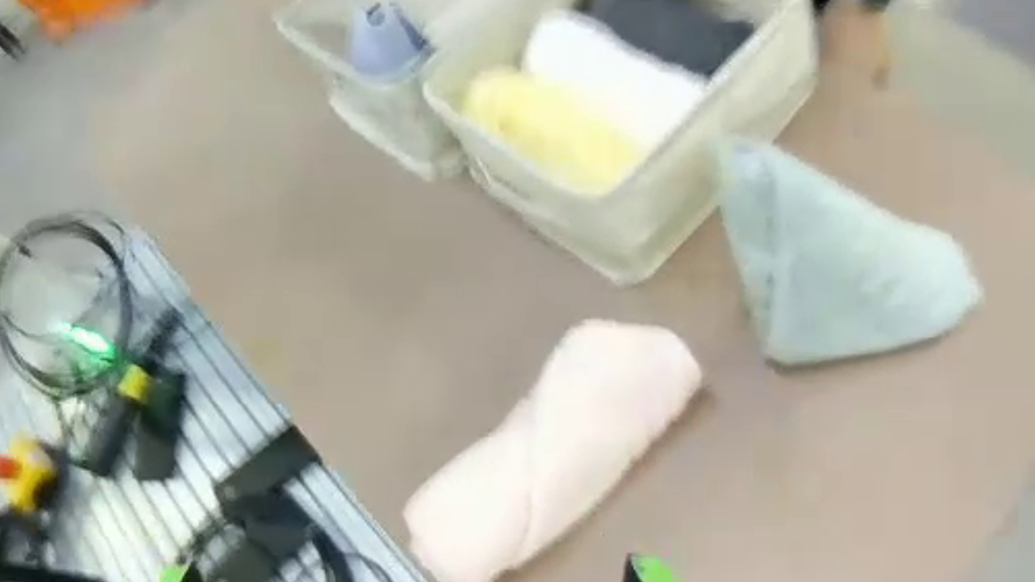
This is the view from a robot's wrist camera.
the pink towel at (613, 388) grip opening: 9 centimetres
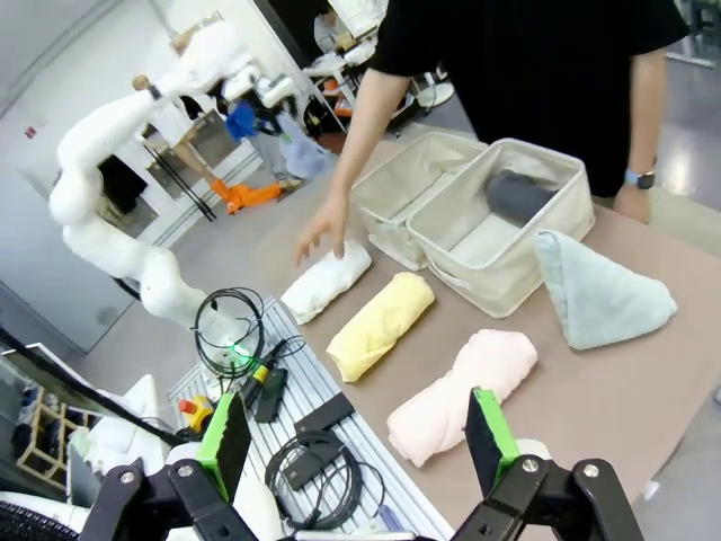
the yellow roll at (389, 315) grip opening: 8 centimetres
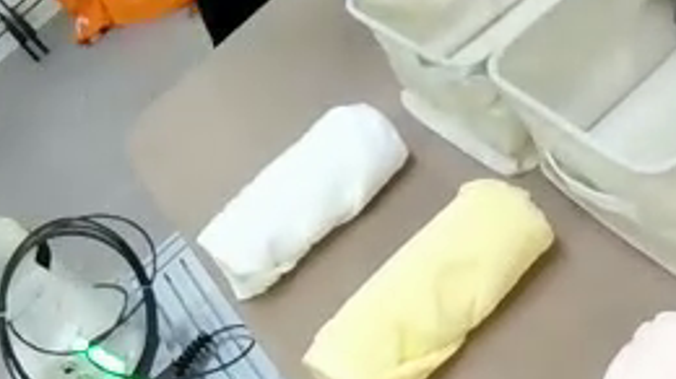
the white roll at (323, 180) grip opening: 9 centimetres
